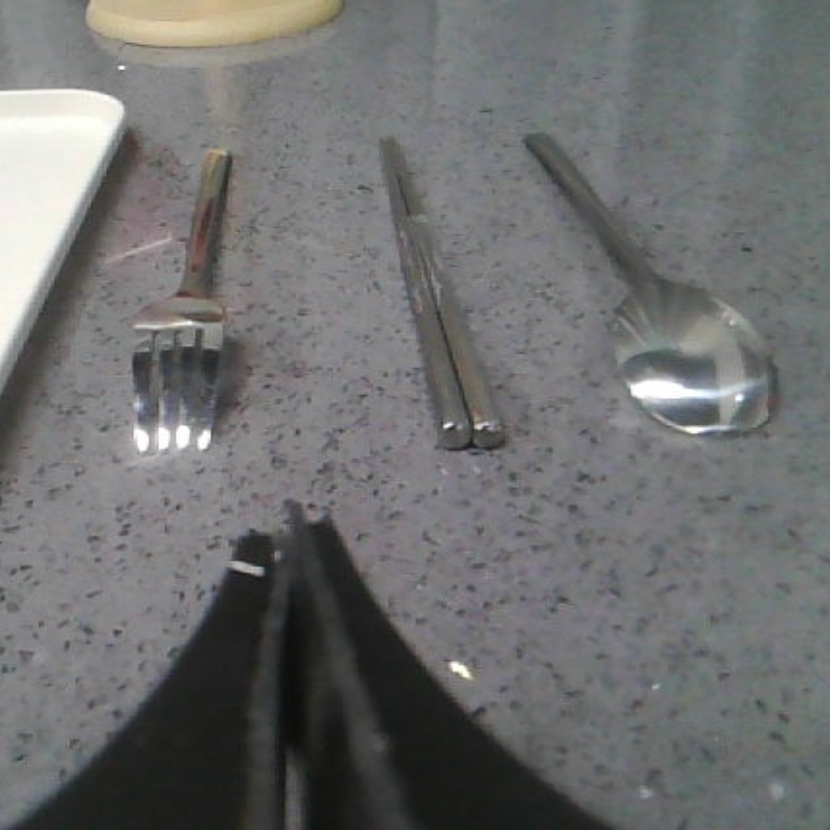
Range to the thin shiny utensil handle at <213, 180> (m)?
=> Around 0.351 m.
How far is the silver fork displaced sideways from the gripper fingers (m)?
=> Left: 0.027 m.
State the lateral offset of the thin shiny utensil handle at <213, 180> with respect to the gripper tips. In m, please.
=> Left: 0.027 m.
